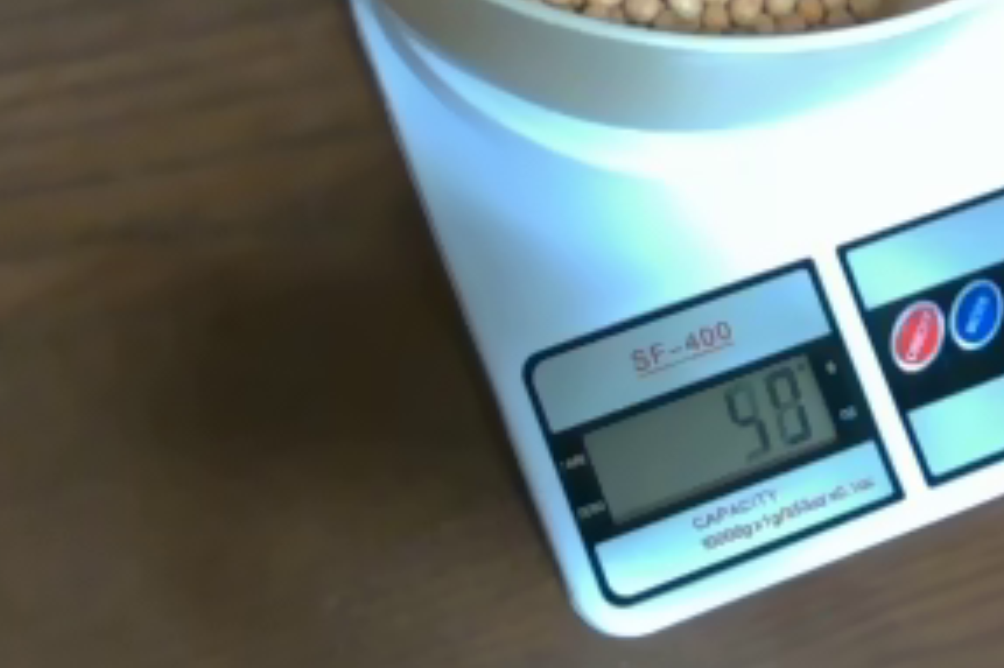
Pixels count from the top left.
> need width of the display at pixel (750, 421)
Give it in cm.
Around 2.0 cm across.
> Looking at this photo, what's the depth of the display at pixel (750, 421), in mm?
Looks like 240 mm.
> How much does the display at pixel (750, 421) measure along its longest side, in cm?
5.0 cm end to end.
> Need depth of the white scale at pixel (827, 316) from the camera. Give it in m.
Around 0.244 m.
